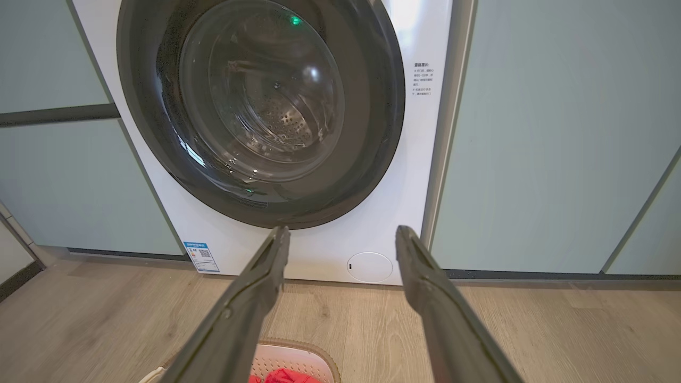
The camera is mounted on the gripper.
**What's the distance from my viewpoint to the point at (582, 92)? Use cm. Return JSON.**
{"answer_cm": 41.9}

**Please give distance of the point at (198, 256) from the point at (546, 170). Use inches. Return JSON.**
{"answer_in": 32.7}

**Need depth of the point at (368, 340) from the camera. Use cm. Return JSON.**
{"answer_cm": 58.0}

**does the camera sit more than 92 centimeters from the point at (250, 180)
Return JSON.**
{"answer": false}

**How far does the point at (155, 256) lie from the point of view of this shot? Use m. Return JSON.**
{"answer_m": 0.754}

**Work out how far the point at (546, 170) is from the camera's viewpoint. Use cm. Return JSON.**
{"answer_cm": 49.3}

